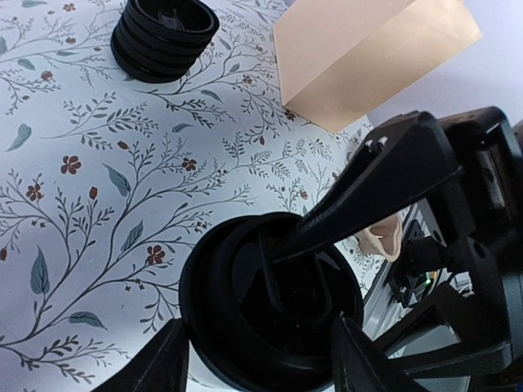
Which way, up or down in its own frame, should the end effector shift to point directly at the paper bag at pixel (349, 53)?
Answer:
Up.
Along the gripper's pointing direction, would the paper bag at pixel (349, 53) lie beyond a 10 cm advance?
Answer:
Yes.
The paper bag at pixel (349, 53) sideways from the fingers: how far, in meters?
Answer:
0.102 m right.
